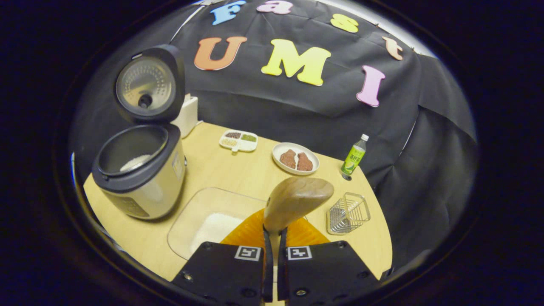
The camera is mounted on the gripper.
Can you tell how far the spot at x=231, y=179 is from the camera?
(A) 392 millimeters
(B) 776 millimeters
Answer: (A) 392 millimeters
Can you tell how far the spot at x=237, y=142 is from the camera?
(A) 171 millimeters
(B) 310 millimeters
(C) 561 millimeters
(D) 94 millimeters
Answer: (C) 561 millimeters
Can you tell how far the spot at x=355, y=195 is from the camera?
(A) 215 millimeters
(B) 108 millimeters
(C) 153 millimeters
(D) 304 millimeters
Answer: (D) 304 millimeters
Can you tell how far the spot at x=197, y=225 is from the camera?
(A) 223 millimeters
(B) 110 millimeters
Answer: (A) 223 millimeters
